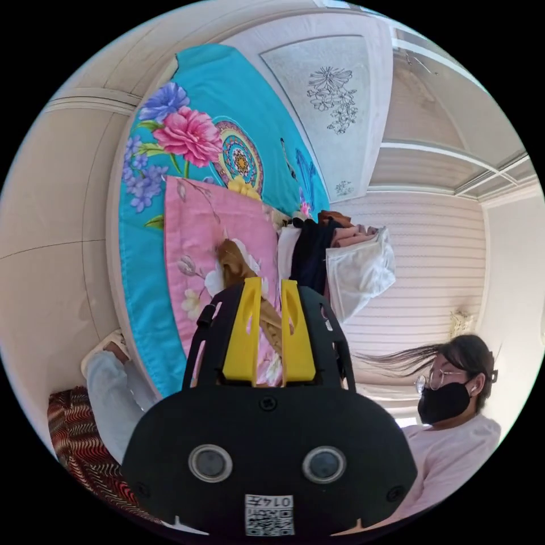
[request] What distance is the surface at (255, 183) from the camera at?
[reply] 341 mm
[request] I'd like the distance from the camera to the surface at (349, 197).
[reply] 1649 mm
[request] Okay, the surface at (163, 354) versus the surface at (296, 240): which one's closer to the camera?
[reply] the surface at (163, 354)
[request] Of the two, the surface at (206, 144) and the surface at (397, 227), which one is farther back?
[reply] the surface at (397, 227)
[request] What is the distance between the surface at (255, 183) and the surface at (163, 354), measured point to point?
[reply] 394 mm
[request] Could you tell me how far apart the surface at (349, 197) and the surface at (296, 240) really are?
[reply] 1729 mm
